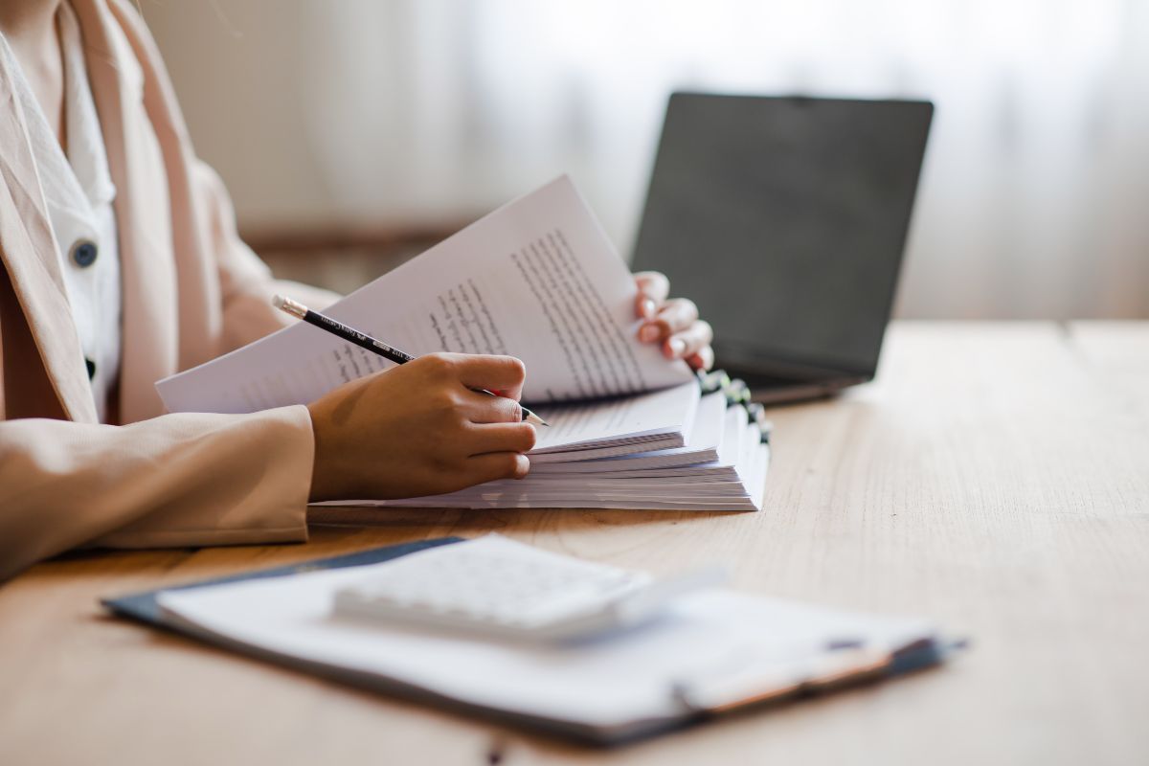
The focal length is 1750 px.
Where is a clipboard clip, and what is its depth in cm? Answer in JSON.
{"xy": [782, 679], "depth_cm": 64.2}
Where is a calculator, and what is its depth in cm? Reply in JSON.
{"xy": [509, 593], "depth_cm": 69.9}
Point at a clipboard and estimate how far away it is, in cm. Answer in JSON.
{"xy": [687, 692], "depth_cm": 62.6}
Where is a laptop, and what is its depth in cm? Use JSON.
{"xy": [786, 229], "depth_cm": 130.5}
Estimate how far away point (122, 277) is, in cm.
115.5
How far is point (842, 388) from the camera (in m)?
1.234
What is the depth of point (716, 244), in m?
1.344
